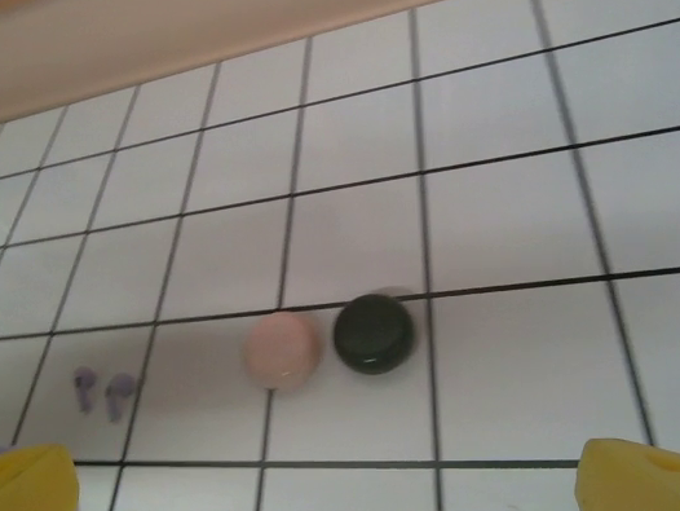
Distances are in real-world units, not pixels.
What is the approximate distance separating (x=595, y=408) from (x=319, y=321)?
0.532 ft

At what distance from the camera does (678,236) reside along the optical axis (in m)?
0.294

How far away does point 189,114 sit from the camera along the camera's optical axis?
49.9 cm

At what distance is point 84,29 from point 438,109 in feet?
1.315

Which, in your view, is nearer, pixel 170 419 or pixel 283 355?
pixel 283 355

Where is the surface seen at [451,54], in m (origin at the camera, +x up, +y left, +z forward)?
(0.164, -0.091, 0.431)

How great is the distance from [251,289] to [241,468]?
12.3 centimetres

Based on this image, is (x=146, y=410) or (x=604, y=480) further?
(x=146, y=410)

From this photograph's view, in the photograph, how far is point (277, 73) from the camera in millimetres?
491

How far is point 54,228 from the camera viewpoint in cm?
46.8

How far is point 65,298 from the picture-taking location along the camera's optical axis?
1.355 ft

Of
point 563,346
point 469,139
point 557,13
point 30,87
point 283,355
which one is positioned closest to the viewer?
point 563,346

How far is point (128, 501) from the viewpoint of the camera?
0.982 feet

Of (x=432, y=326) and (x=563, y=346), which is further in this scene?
(x=432, y=326)

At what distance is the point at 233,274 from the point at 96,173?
22.3 cm

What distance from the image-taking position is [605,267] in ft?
0.970

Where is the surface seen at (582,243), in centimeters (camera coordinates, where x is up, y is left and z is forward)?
(0.7, -14.2, 30.7)

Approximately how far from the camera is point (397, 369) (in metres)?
0.297

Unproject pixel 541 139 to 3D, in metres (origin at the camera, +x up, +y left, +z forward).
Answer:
(0.079, -0.137, 0.358)

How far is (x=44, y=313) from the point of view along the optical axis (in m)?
0.410

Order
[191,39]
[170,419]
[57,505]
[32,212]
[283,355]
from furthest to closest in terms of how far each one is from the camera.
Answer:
[191,39], [32,212], [170,419], [283,355], [57,505]

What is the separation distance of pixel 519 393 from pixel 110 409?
25.8 centimetres
